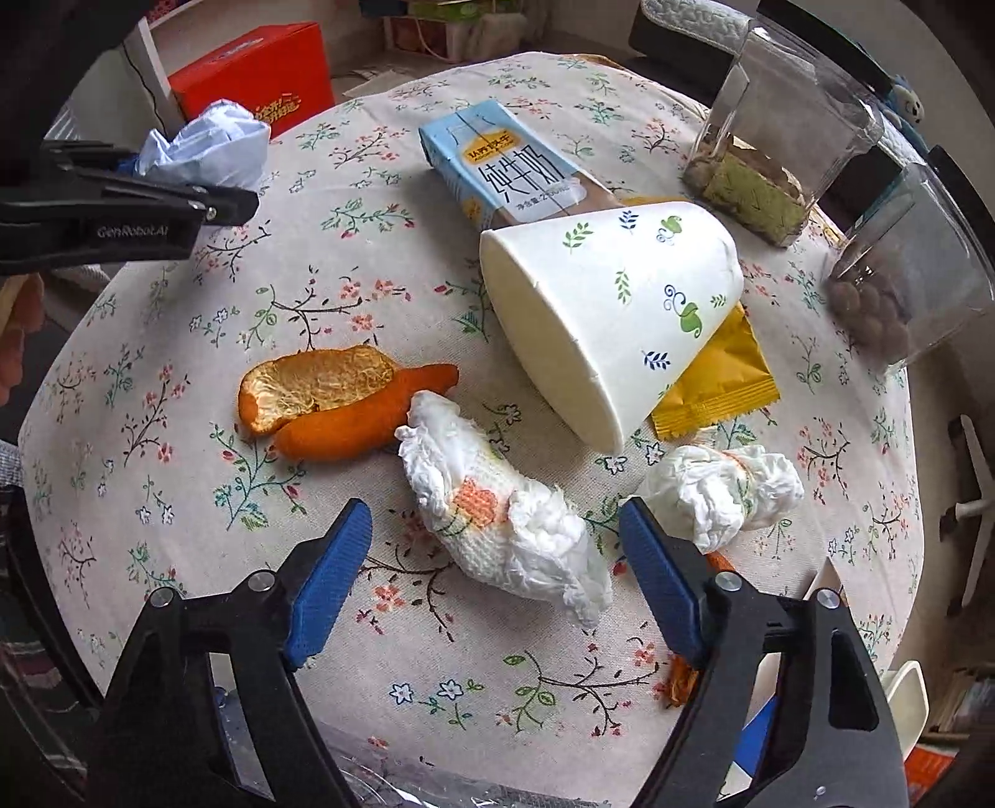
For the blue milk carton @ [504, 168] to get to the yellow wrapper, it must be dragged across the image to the right.
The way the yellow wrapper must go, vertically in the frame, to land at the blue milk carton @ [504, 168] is up.
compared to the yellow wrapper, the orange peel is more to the left in this shot.
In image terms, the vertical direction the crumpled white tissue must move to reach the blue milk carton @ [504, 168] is up.
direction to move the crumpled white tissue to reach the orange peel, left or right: left
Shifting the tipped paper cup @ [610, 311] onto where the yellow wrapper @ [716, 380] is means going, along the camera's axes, 6.1cm to the right, 1.5cm down and 4.2cm forward.
